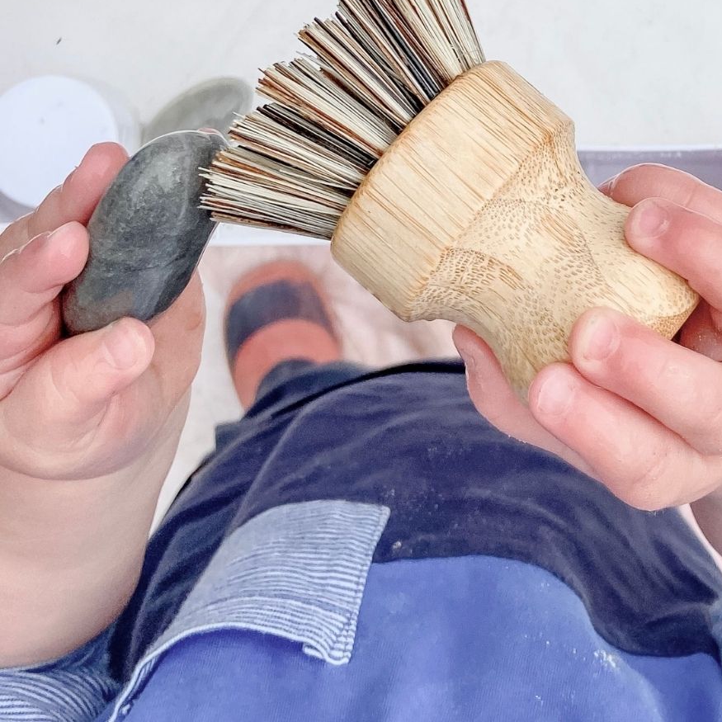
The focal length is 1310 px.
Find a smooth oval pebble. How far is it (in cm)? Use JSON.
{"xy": [144, 234], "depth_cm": 24.0}
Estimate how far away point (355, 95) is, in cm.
23.1
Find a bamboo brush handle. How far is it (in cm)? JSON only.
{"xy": [500, 228], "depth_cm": 22.6}
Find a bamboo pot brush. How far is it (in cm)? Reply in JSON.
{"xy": [436, 175], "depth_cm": 22.1}
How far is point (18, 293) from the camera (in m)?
0.244
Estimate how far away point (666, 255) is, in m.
0.231
